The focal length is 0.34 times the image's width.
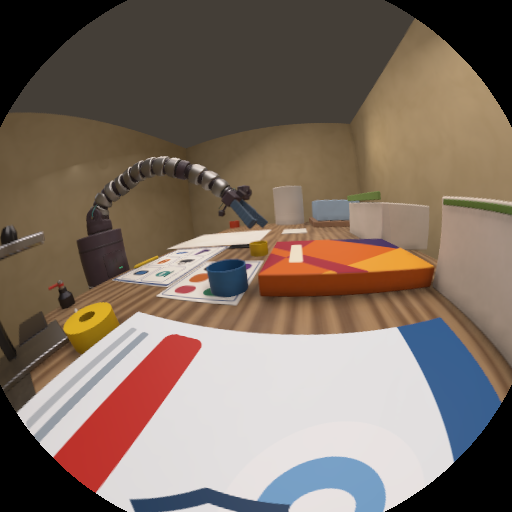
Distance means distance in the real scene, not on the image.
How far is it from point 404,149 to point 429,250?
104.3cm

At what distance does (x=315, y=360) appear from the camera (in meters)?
0.138

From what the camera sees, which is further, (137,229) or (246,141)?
(246,141)

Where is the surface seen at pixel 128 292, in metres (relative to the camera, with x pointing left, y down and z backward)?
(0.408, 0.117, -0.439)

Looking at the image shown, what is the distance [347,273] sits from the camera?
12.38 inches

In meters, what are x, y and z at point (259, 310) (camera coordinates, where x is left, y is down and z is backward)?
(-0.007, 0.106, -0.324)

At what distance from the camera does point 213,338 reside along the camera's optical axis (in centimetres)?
18.5

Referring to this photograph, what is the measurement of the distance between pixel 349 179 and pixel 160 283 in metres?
3.260

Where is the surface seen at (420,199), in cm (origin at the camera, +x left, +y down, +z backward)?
(-152.9, -52.5, -102.2)

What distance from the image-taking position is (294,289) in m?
0.350

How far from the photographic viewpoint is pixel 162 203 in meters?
2.623

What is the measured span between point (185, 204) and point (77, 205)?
2280 mm

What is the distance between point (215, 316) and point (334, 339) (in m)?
0.227

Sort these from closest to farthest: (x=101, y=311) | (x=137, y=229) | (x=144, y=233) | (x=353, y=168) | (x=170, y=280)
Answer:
(x=101, y=311) → (x=170, y=280) → (x=137, y=229) → (x=144, y=233) → (x=353, y=168)

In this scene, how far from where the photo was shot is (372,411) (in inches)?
2.72

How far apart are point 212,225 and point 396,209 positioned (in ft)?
10.932

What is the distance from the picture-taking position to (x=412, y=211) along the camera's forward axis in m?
0.495

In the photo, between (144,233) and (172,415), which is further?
(144,233)

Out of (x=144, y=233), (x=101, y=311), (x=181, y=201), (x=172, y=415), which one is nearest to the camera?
(x=172, y=415)

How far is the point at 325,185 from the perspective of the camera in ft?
9.022

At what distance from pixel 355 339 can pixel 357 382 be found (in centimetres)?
5.8

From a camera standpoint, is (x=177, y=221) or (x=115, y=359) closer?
(x=115, y=359)

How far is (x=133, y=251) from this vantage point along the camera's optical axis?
6.713 feet
